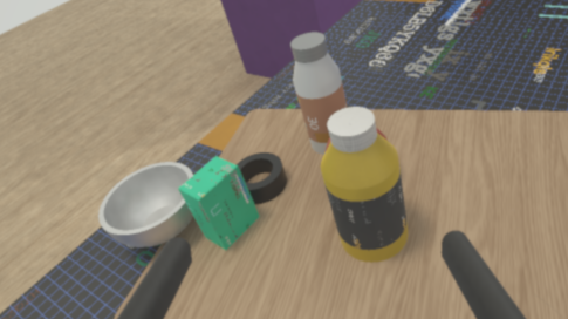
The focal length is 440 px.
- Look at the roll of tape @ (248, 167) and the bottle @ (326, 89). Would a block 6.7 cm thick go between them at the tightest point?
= No.
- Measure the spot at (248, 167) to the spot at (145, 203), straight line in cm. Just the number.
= 10.1
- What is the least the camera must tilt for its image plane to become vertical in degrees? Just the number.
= 39
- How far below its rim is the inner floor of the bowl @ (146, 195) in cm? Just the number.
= 3.5
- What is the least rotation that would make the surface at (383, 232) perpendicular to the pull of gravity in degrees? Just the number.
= 90
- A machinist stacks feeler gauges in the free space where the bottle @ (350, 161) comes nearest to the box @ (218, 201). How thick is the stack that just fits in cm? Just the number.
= 7.5
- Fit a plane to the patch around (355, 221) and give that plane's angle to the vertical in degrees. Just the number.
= 0
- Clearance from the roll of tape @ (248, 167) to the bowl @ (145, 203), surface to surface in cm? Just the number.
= 3.0
